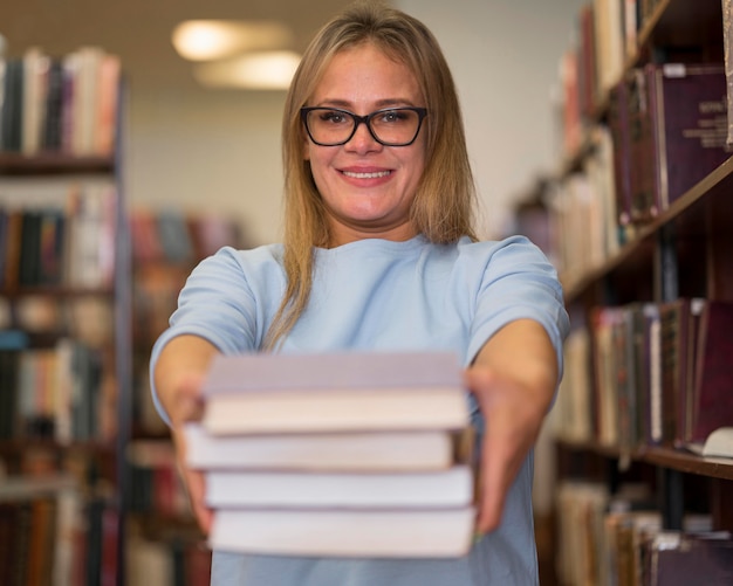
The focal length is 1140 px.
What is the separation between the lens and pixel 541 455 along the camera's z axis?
197 inches

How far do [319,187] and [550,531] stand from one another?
3.53 metres

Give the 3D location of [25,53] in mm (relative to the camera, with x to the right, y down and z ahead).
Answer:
(-1747, -1228, 5848)

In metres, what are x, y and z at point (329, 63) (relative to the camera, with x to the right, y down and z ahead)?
(-0.04, -0.27, 1.33)

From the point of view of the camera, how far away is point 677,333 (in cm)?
199

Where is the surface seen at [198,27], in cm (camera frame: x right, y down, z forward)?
(-86, -136, 584)

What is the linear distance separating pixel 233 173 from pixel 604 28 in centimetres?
448

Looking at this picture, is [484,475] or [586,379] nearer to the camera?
[484,475]

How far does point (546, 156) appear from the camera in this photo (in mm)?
5148

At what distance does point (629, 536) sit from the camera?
7.90 ft

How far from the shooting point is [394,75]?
1.32 metres

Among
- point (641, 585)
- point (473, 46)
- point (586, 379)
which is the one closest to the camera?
point (641, 585)

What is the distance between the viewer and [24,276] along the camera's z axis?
147 inches

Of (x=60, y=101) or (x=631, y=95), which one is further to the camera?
(x=60, y=101)

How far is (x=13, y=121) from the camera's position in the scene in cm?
366

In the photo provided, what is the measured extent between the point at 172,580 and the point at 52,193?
3.06 m

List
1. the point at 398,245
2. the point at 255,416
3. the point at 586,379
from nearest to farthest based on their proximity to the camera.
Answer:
the point at 255,416 < the point at 398,245 < the point at 586,379

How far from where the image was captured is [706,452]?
173cm

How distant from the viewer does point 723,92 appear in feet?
6.46

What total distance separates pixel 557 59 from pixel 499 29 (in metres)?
0.30

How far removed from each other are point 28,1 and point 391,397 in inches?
200

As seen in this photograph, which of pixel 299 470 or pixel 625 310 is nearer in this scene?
pixel 299 470

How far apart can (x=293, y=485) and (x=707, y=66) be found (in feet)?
4.89
